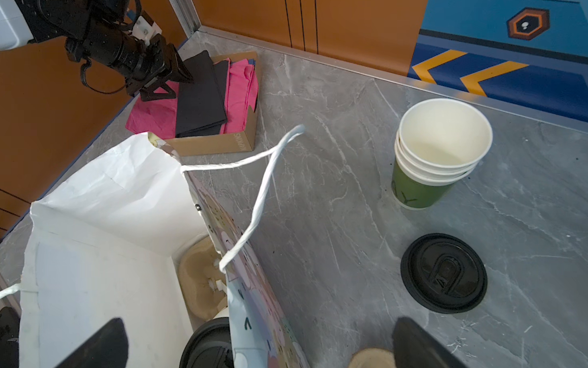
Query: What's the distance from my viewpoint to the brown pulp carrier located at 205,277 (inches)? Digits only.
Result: 16
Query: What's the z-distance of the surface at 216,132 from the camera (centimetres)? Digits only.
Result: 51
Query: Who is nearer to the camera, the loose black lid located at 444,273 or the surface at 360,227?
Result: loose black lid located at 444,273
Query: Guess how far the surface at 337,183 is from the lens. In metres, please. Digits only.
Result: 0.47
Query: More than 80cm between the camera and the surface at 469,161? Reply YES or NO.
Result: NO
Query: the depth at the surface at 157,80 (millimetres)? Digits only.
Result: 440
